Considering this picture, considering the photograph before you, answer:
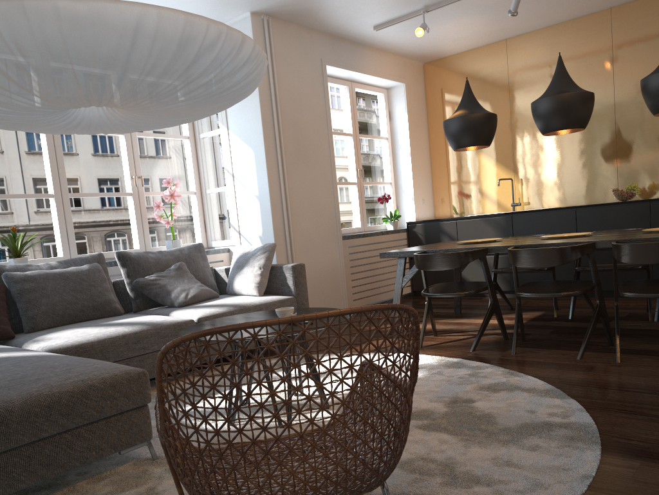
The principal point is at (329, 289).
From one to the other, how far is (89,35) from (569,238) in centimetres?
326

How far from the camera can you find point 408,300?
6.54 m

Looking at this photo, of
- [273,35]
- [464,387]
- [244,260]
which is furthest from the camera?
[273,35]

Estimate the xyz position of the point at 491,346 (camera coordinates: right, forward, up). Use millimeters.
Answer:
(1105, 3887, -382)

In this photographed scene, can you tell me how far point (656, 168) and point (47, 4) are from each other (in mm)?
5615

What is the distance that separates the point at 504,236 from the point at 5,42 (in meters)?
5.06

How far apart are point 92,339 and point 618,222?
4.54 metres

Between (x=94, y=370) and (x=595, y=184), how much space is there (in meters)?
5.39

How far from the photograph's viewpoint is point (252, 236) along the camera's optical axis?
524cm

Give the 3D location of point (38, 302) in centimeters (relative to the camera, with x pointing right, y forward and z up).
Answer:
(-185, 361, -8)

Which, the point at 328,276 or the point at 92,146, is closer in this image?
the point at 328,276

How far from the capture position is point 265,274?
4.47 m

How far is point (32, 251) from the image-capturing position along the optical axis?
48.5 metres

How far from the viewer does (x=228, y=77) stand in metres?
2.19

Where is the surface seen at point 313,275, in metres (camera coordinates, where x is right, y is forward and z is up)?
(-0.15, 5.46, 0.14)

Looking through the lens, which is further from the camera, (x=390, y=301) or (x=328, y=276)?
(x=390, y=301)

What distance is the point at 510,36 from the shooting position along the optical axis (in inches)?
245

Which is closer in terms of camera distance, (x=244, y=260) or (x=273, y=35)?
(x=244, y=260)

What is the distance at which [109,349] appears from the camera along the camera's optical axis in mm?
3256

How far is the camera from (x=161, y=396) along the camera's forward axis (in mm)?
1323

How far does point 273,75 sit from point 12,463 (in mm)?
4021

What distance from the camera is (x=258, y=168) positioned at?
506cm

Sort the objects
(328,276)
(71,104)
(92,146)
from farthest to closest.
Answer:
(92,146) → (328,276) → (71,104)
